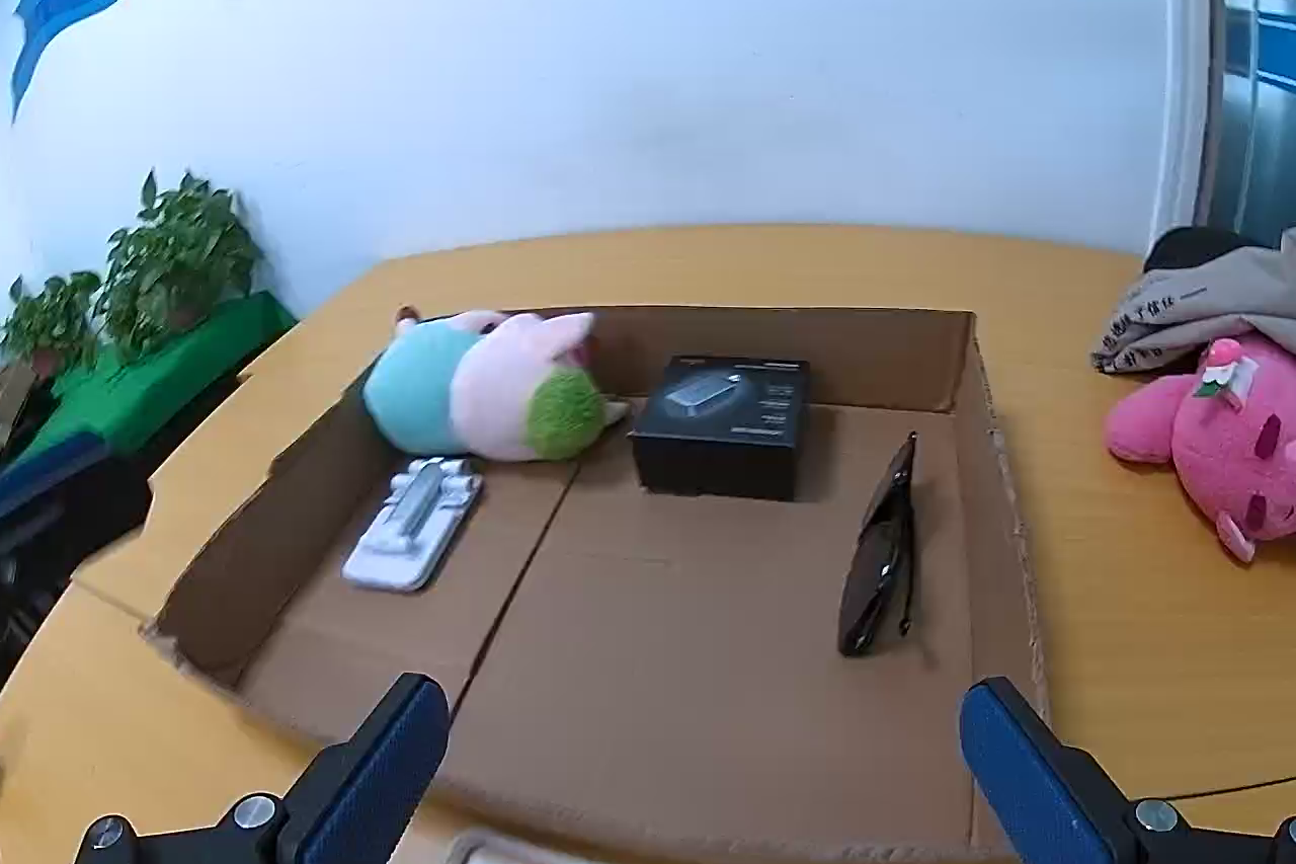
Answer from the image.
<question>The black box less wide than 7.1cm? Answer yes or no.</question>
<answer>no</answer>
<question>What's the length of the vector from the pink plush at (1216, 423) to the black box at (721, 427)? Reply in plain English.</question>
<answer>Measured in 3D, the distance from the pink plush at (1216, 423) to the black box at (721, 427) is 32.2cm.</answer>
<question>Distance of the pink plush at (1216, 423) from the lens? Reply in plain English.</question>
<answer>In this image, the depth of the pink plush at (1216, 423) is roughly 29.3cm.</answer>
